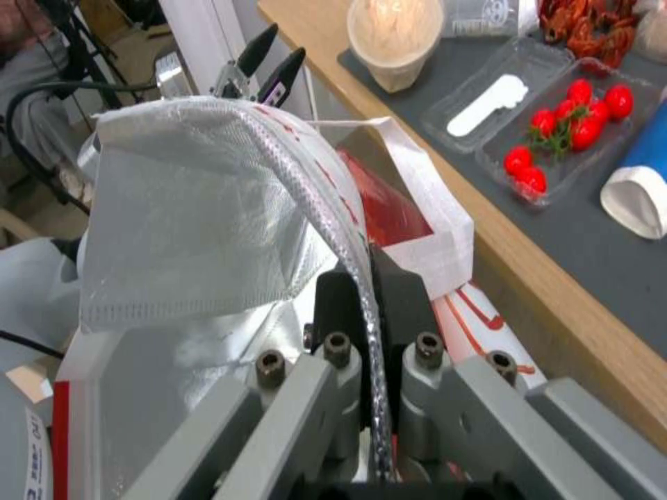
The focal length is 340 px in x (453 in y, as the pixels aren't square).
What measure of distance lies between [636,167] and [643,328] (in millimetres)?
111

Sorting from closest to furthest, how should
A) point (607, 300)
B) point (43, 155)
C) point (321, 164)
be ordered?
point (321, 164) < point (607, 300) < point (43, 155)

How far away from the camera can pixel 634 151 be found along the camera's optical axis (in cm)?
32.4

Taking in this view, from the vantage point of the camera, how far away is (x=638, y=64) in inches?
17.28

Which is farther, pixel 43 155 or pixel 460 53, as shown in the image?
pixel 43 155

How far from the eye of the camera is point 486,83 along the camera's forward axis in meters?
0.49

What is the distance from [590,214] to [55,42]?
84.77 inches

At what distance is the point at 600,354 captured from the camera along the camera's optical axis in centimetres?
28.8

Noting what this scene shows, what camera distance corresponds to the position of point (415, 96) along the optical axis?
1.692 feet

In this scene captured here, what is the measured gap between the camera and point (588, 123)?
1.242 ft

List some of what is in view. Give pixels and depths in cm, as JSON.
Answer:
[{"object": "white strap handle", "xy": [430, 201], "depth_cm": 21.0}]

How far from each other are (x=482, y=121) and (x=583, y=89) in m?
0.12

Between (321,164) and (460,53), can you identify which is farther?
(460,53)

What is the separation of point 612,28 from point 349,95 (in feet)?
1.26

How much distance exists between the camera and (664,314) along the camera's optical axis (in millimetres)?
291

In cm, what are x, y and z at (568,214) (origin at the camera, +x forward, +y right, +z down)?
(35.9, 25.4, -3.2)

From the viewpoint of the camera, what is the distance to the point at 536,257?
0.34 meters

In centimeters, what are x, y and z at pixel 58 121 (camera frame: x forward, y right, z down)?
(160.7, -133.2, -48.1)
